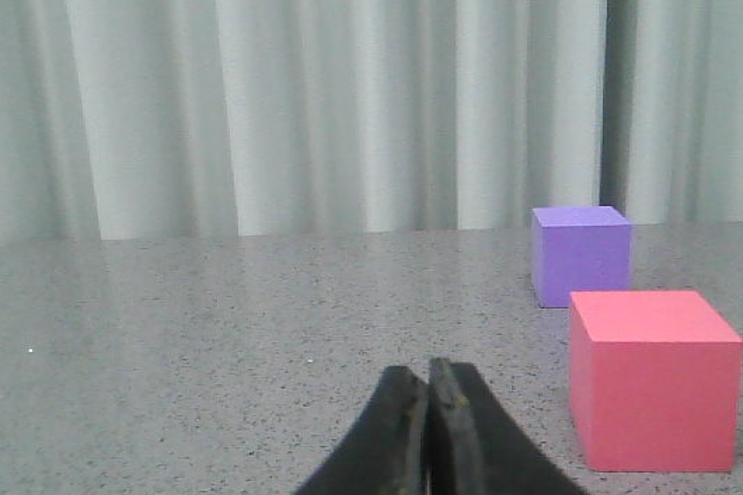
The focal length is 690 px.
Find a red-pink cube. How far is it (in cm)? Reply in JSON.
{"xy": [656, 358], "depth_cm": 28.0}
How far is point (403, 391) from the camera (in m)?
0.11
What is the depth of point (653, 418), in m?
0.29
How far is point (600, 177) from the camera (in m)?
0.72
